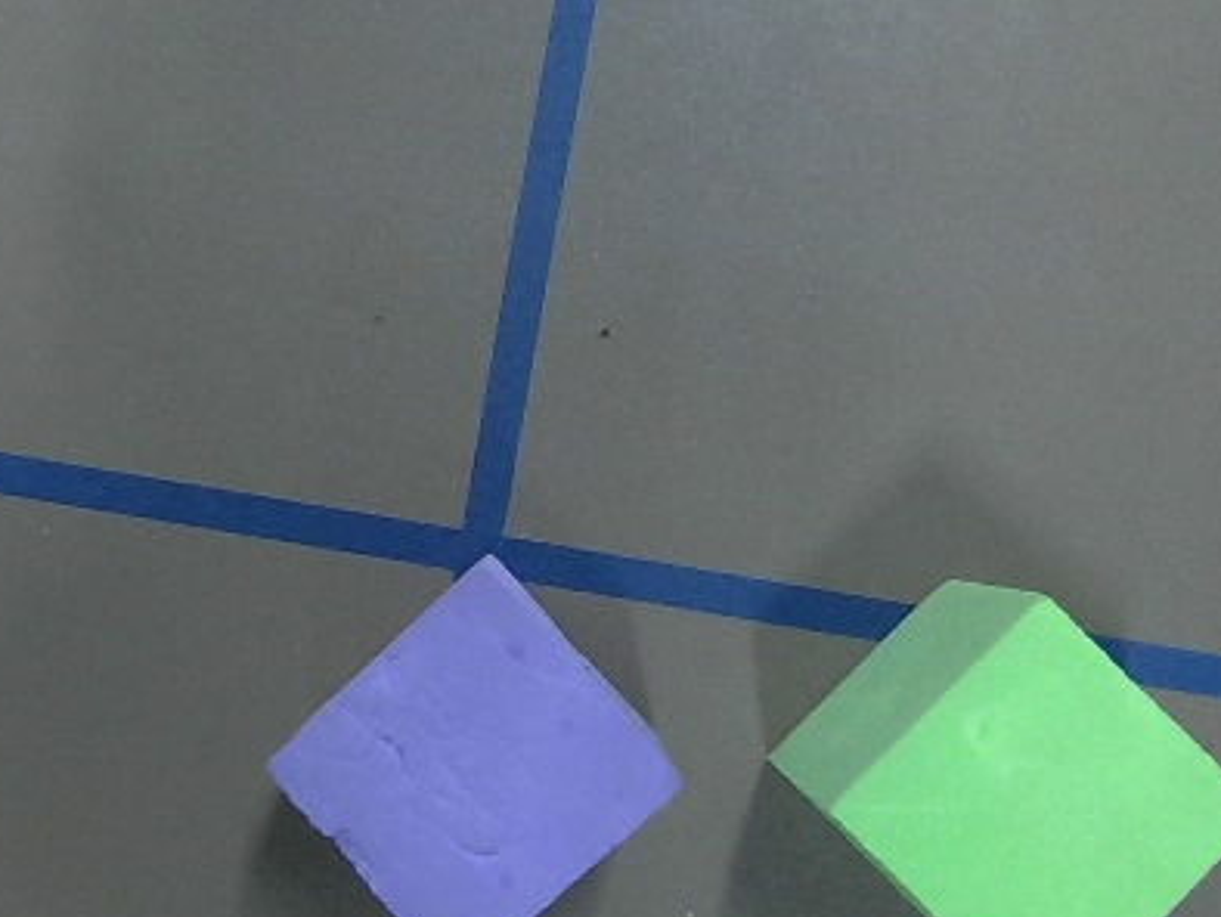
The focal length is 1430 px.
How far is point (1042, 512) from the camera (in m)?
0.337
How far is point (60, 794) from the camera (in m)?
0.343
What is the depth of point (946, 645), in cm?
29.9
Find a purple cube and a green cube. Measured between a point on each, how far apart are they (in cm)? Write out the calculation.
Purple cube: pixel (481, 763), depth ≈ 28.3 cm
Green cube: pixel (990, 760), depth ≈ 27.7 cm
Gap in the image plane ≈ 9.8 cm
Depth gap = 28.3 - 27.7 = 0.6 cm
Straight-line distance = √(gap in the image plane² + depth gap²) = √(9.8² + 0.6²) = 9.8 cm
